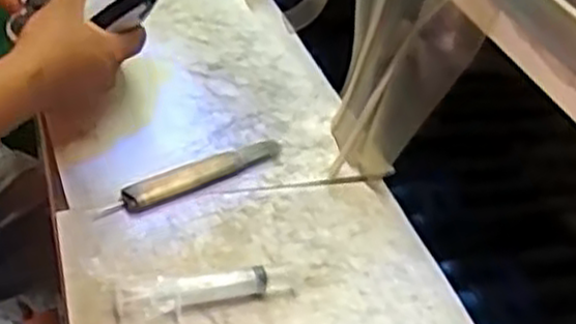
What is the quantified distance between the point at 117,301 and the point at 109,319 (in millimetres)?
14

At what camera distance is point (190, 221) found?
0.675 metres

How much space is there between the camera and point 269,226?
67.9cm

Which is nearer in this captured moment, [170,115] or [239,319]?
[239,319]

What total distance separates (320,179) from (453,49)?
7.34 inches

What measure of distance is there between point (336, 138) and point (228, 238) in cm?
19.6

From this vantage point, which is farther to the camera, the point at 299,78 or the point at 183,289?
the point at 299,78

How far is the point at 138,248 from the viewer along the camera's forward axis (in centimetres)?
62.5

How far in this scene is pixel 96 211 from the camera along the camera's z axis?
662mm

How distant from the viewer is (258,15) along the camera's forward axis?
99.9 centimetres

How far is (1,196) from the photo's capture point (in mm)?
898

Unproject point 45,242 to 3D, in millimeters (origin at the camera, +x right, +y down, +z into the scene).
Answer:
(-268, 90, 878)

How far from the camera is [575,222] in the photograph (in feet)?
2.722

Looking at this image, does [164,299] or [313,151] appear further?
[313,151]

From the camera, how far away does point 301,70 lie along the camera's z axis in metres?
0.906

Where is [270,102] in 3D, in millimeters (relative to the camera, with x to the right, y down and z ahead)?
(-18, -62, 840)

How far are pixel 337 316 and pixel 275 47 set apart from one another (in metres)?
0.401

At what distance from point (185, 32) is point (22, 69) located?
1.106ft

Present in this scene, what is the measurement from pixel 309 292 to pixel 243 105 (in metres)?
0.263

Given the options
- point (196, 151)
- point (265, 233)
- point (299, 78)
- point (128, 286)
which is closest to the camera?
point (128, 286)

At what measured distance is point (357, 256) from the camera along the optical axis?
674mm

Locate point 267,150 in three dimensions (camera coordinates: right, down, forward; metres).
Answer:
(-0.019, -0.011, 0.761)

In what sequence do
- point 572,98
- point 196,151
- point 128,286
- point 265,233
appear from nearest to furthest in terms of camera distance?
point 572,98 < point 128,286 < point 265,233 < point 196,151
